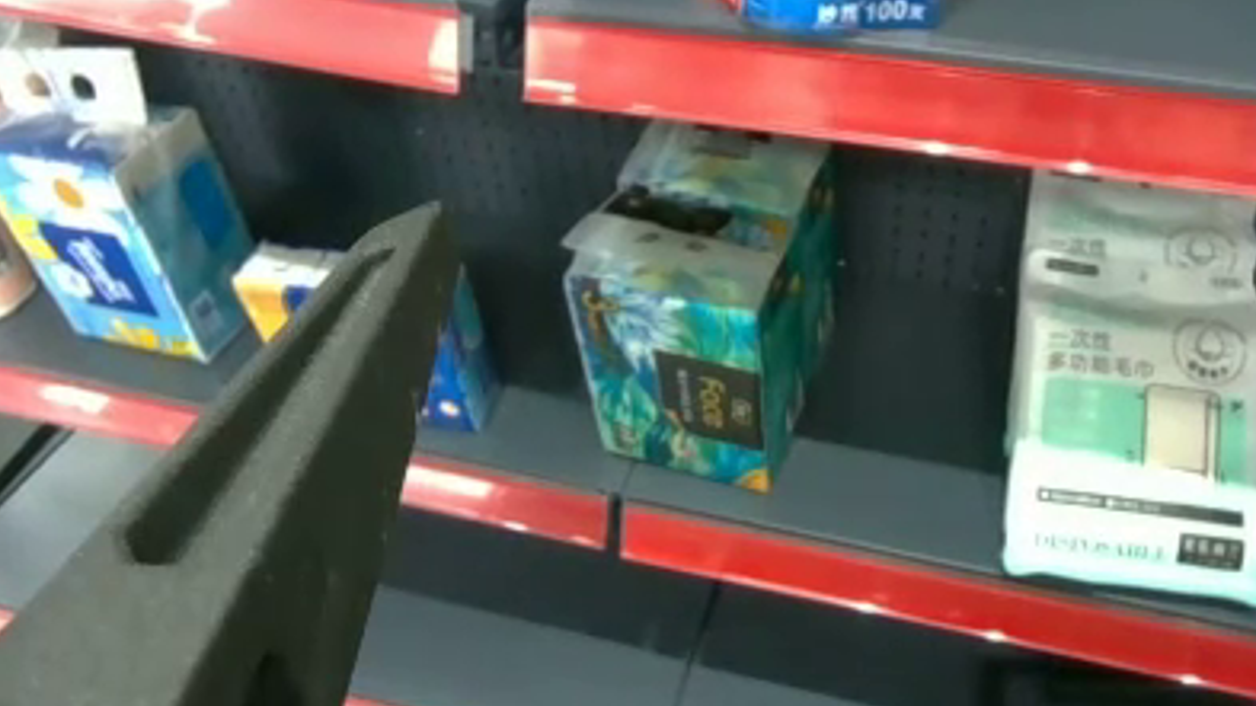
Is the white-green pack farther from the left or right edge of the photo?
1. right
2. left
2
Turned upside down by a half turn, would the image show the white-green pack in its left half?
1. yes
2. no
1
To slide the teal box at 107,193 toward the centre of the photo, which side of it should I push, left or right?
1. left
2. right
1
